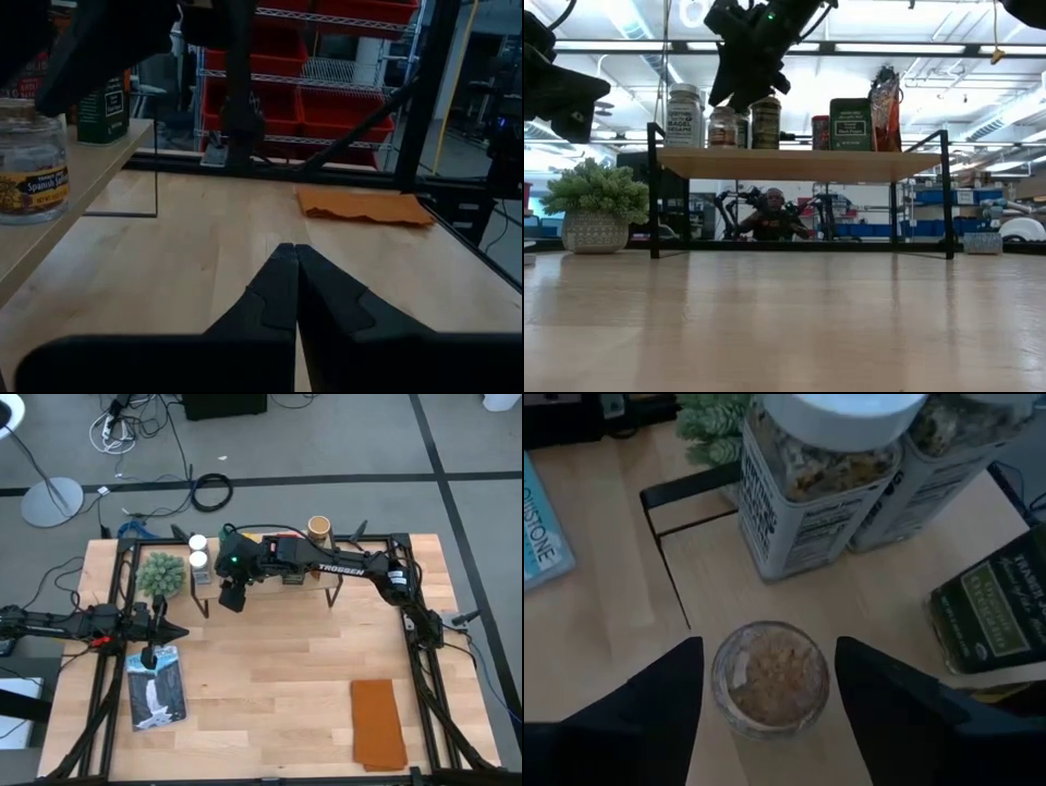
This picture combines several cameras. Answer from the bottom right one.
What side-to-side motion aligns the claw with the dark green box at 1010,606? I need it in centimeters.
Roughly 8.4 cm right.

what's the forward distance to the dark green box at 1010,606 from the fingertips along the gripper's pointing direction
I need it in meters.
Close to 0.016 m.

